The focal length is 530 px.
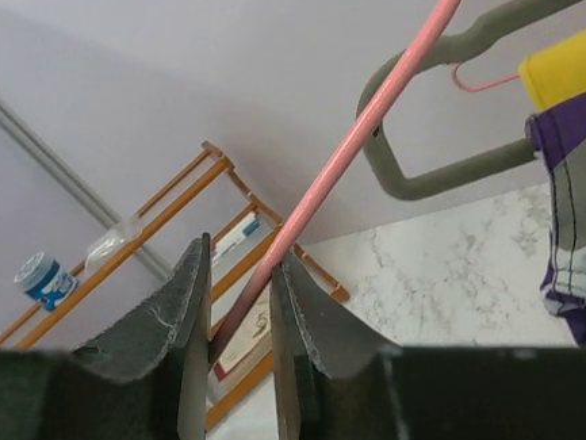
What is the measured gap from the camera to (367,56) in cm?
73.7

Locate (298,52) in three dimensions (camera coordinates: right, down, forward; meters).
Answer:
(0.008, -0.244, 0.755)

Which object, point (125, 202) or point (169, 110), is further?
point (125, 202)

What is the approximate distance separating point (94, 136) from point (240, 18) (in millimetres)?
407

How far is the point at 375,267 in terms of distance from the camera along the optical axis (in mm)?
900

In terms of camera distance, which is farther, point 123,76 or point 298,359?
point 123,76

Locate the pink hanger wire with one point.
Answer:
(345, 149)

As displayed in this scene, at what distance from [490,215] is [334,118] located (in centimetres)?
28.1

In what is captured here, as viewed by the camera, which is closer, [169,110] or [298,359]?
[298,359]

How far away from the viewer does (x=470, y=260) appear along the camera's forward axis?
0.797m

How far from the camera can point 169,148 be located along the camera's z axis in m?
0.951

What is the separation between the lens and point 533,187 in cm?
82.5

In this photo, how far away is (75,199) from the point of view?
1.076m

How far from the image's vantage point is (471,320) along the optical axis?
0.728 meters

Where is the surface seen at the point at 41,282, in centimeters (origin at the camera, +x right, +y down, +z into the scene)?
(-36.9, 9.2, 75.5)

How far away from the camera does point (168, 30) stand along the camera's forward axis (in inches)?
30.65

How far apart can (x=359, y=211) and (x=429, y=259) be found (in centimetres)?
16.4

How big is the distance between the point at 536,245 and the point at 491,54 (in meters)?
0.265
